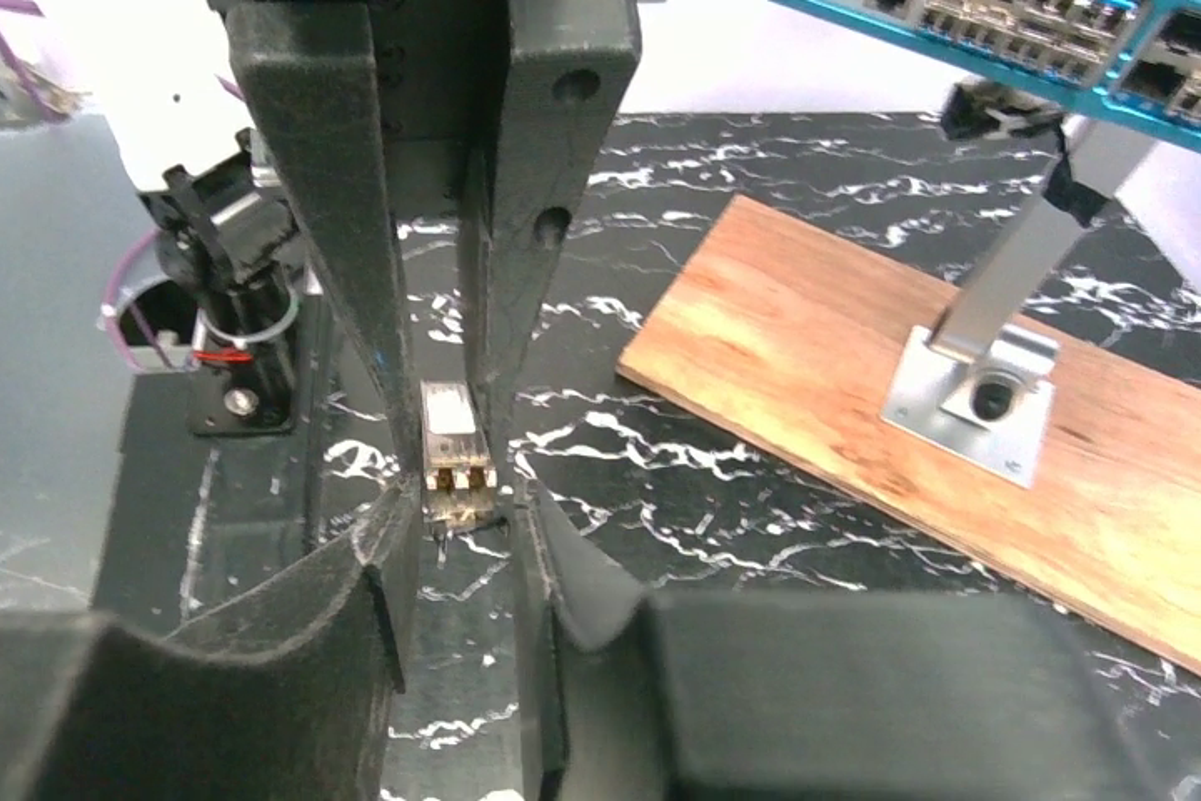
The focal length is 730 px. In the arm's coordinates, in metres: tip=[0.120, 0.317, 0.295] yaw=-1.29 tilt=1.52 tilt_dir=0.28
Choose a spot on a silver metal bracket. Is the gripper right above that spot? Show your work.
Silver metal bracket: at (974, 408)
Spot straight below the gripper: (466, 767)
Offset right in the image ≈ 0.322 m
Offset up in the image ≈ 0.194 m
Image right, in the arm's axes = (cos(yaw), sin(yaw)) = (cos(-1.29), sin(-1.29)) = (0.277, -0.961)
Image up, in the arm's axes = (-sin(yaw), cos(yaw)) = (0.961, 0.277)
Move = offset right × image right + offset up × image up = 0.322 × (0.277, -0.961) + 0.194 × (0.961, 0.277) = (0.276, -0.256) m
Goal = tip + move = (0.120, 0.317) + (0.276, -0.256) = (0.396, 0.061) m
Length of the move = √(0.276² + (-0.256)²) = 0.376 m
Lined up (within 0.02 m)? 0.376 ≥ 0.02, so no
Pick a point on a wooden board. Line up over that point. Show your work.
Wooden board: at (768, 346)
Spot straight below the gripper: (466, 767)
Offset right in the image ≈ 0.214 m
Offset up in the image ≈ 0.270 m
Image right, in the arm's axes = (cos(yaw), sin(yaw)) = (cos(-1.29), sin(-1.29)) = (0.277, -0.961)
Image up, in the arm's axes = (-sin(yaw), cos(yaw)) = (0.961, 0.277)
Move = offset right × image right + offset up × image up = 0.214 × (0.277, -0.961) + 0.270 × (0.961, 0.277) = (0.319, -0.131) m
Goal = tip + move = (0.120, 0.317) + (0.319, -0.131) = (0.439, 0.186) m
Length of the move = √(0.319² + (-0.131)²) = 0.345 m
Lined up to begin with (within 0.02 m)? 0.345 ≥ 0.02, so no
